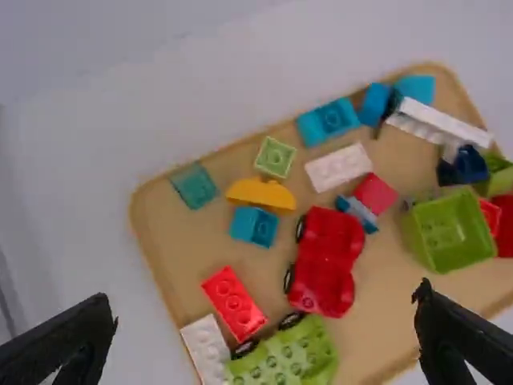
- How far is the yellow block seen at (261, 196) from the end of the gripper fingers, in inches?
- 7.7 in
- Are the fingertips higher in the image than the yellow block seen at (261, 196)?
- no
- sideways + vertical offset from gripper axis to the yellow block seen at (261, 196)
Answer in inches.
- left by 0.1 in, down by 2.1 in
